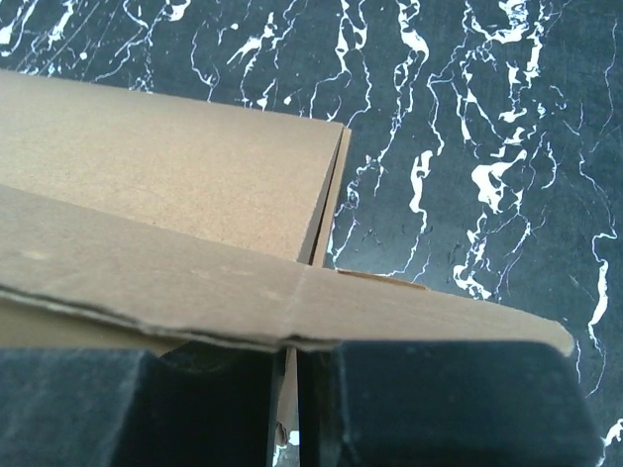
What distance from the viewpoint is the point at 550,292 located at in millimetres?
277

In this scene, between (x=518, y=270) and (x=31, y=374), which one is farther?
(x=518, y=270)

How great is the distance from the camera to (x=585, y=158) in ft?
0.99

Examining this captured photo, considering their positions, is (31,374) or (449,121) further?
(449,121)

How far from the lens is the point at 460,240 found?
28.9cm

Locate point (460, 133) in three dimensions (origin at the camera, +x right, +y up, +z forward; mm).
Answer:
(119, 80, 312)

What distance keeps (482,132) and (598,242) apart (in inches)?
4.67

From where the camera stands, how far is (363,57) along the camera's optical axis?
33.3 centimetres

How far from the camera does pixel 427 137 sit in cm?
31.2

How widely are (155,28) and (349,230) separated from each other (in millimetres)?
254

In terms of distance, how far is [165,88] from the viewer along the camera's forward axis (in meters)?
0.33

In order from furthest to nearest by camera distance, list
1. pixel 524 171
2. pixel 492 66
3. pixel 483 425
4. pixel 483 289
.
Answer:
pixel 492 66 > pixel 524 171 > pixel 483 289 > pixel 483 425

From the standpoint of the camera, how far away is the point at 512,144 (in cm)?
30.7

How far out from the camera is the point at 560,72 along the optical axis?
32.3cm

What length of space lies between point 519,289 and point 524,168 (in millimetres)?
95

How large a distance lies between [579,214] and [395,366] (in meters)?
0.33

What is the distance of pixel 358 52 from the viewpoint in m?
0.33

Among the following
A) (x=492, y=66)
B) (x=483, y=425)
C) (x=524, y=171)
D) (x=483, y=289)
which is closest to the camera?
(x=483, y=425)

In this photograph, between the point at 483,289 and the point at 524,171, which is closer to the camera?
the point at 483,289

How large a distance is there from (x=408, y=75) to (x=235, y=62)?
148mm

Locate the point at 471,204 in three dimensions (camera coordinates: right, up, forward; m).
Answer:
(0.122, 0.022, 0.296)

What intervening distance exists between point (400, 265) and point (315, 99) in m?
0.15

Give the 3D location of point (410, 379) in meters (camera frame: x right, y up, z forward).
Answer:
(0.008, -0.012, 0.032)
